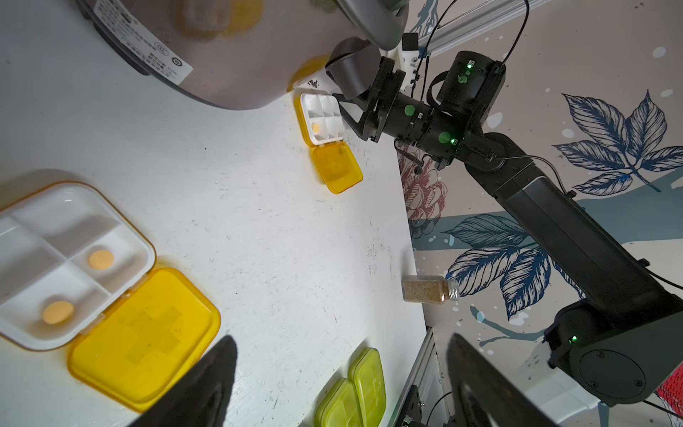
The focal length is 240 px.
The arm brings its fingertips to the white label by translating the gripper 4.9 inches left, 4.3 inches up and 4.3 inches forward.
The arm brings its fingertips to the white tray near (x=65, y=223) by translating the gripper 6.1 inches left, 0.8 inches up and 2.2 inches forward.
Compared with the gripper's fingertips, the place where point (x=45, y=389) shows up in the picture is lower.
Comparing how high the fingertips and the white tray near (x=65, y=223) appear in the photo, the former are lower.
